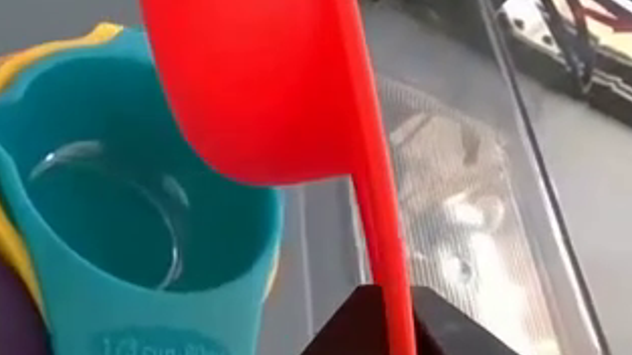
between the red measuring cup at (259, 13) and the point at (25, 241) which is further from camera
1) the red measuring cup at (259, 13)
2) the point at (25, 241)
2

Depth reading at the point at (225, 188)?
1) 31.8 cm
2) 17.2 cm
2

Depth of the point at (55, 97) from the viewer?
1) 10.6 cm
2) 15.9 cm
2

